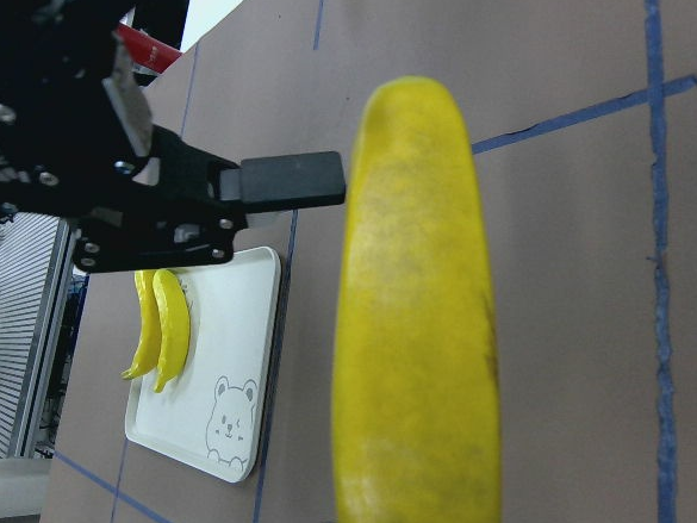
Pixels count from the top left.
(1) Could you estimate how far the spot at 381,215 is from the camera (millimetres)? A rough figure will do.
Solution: 133mm
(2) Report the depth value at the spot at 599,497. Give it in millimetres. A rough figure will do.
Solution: 320mm
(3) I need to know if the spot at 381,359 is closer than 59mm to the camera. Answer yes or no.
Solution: no
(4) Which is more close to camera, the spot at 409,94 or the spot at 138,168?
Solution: the spot at 409,94
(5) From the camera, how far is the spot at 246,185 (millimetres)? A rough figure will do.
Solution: 229mm
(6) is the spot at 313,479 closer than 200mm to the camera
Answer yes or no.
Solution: no
